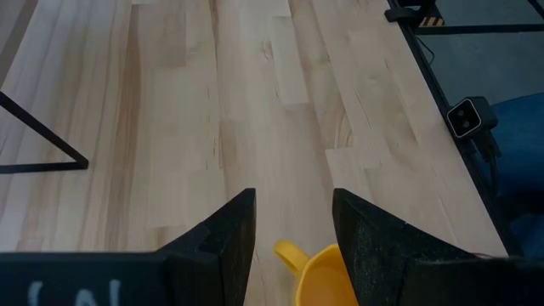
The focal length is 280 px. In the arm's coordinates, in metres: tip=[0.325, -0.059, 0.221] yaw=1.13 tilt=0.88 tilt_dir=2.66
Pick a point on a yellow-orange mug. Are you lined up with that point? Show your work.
Yellow-orange mug: pixel (327, 276)
Going straight down, the gripper lands at: (273, 276)
Gap right in the image ≈ 0.060 m
Gap up in the image ≈ -0.001 m
Image right, in the arm's axes = (cos(yaw), sin(yaw)) = (cos(1.13), sin(1.13)) = (0.427, 0.904)
Image up, in the arm's axes = (-sin(yaw), cos(yaw)) = (-0.904, 0.427)
Move = gap right × image right + gap up × image up = 0.060 × (0.427, 0.904) + (-0.001) × (-0.904, 0.427) = (0.027, 0.054) m
New position = tip + move = (0.325, -0.059) + (0.027, 0.054) = (0.352, -0.005) m
Distance to move = √(0.027² + 0.054²) = 0.060 m
Lined up (within 0.02 m)? 0.060 ≥ 0.02, so no
